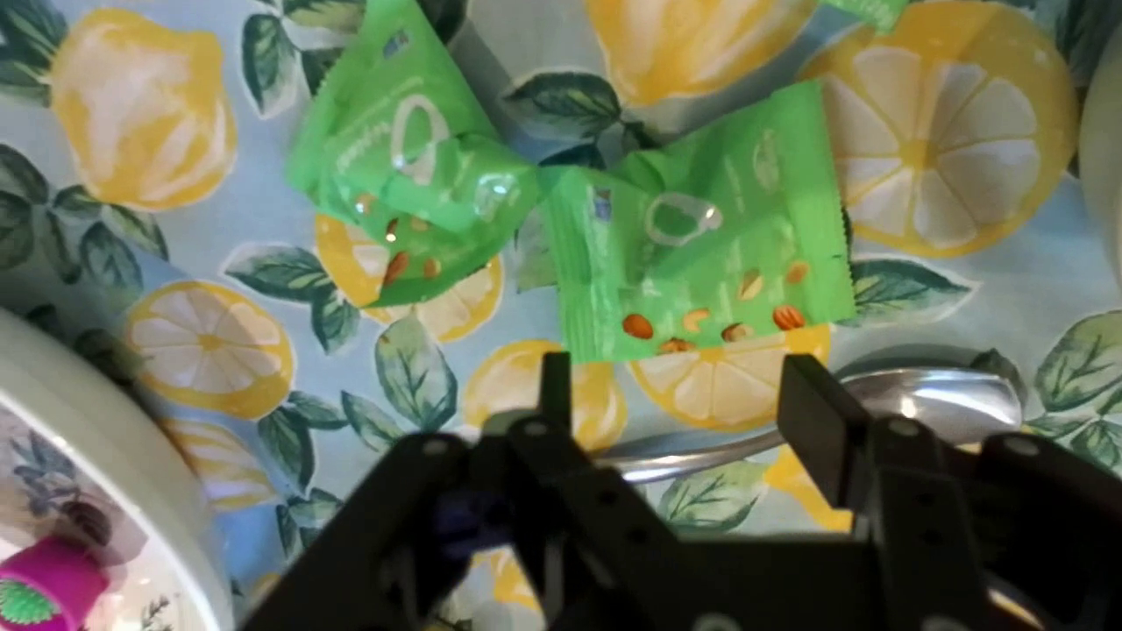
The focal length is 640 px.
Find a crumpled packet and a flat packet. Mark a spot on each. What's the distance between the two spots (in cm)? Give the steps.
Crumpled packet: pixel (422, 175), depth ≈ 19.1 cm
Flat packet: pixel (701, 237), depth ≈ 19.7 cm
Offset across the image ≈ 8.6 cm
Depth offset = 19.7 - 19.1 = 0.6 cm
Straight-line distance = √(offset across the image² + depth offset²) = √(8.6² + 0.6²) = 8.6 cm
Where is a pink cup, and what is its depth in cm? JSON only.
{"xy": [74, 570], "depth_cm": 36.1}
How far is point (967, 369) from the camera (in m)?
0.22
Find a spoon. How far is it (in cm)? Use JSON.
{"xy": [938, 402], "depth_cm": 22.2}
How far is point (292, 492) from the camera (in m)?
0.33
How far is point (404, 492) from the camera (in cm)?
10.3
